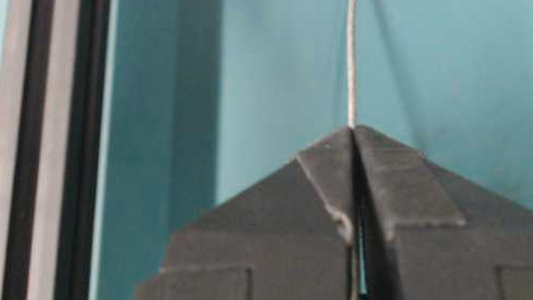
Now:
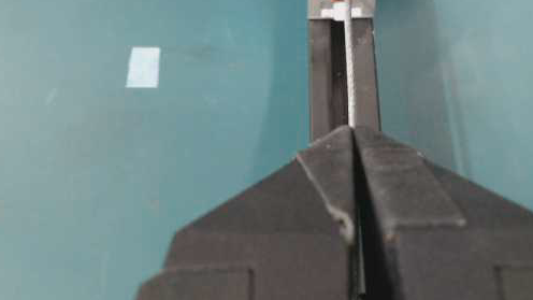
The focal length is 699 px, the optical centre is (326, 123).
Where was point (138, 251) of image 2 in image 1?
out of view
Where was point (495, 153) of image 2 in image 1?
[266, 31]
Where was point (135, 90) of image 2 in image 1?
out of view
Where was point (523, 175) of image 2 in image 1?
[291, 56]
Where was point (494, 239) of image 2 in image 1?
on the gripper
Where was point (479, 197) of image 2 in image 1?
on the gripper
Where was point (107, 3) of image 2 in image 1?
out of view
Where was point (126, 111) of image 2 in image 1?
out of view
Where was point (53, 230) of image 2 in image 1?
out of view
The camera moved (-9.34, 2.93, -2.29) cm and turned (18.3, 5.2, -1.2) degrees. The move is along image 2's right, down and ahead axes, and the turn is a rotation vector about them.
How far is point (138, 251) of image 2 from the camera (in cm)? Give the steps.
Match in image 1: out of view, so can't triangulate
Depth ≈ 21.2 cm
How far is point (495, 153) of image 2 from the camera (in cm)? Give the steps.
Match in image 1: (266, 31)
Lens distortion: small
Corrected for the turn = (266, 31) rotated by (-18.3, -5.2, 1.2) degrees = (200, 255)
Disparity in x = 200 - 495 = -295 px
Pixels from centre = 200 - 326 = -126 px
Depth = (focal length · move right - pixels from centre · move ahead) / disparity = (699 · (-9.34) - (-126) · (-2.29)) / (-295) = (-6528.66 - 288.54) / (-295) = -6817.2 / (-295) = 23.1 cm
